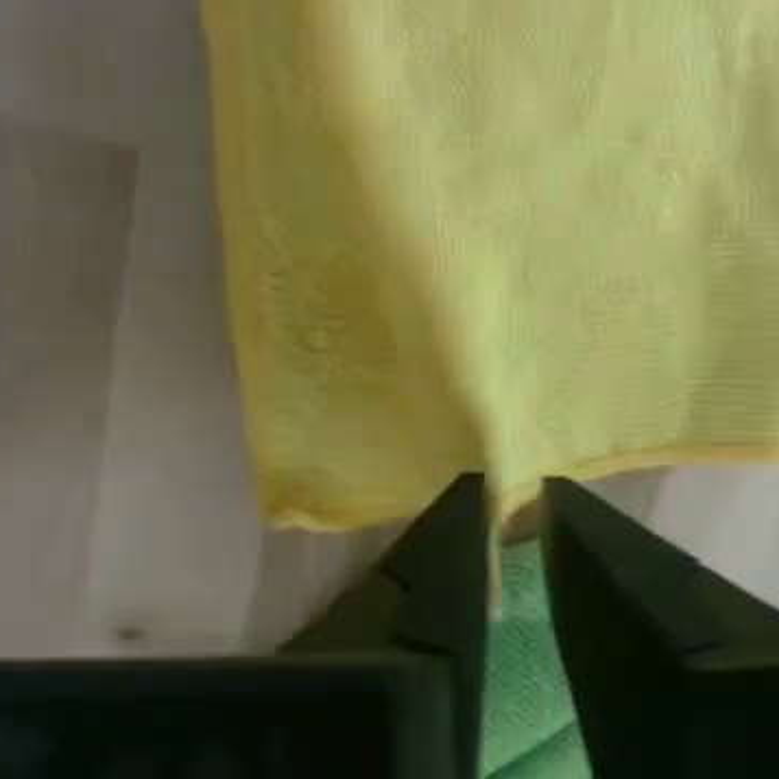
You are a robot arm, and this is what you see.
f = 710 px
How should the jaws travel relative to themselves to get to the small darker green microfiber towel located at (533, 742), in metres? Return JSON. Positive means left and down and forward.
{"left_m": -0.006, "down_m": 0.083, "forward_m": 0.032}
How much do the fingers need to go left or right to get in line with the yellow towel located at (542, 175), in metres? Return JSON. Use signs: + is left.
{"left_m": -0.004}
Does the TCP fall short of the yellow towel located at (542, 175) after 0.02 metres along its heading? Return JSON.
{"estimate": true}
